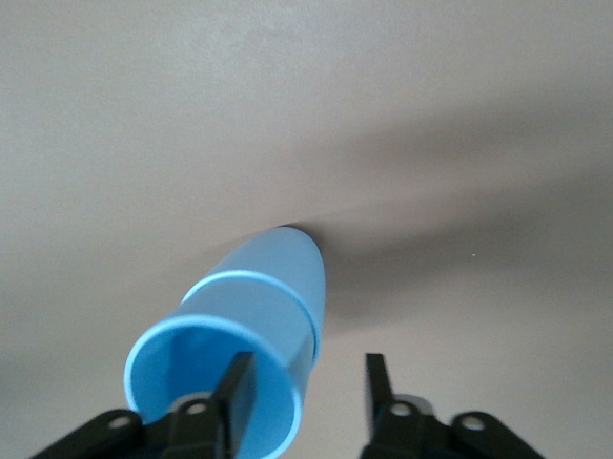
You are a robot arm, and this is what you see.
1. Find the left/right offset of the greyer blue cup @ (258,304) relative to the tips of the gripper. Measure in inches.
1 inch left
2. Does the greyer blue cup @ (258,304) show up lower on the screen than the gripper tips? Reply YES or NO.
NO
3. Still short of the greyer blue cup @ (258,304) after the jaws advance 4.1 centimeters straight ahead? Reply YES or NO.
NO
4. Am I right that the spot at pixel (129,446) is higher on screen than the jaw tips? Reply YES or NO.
NO
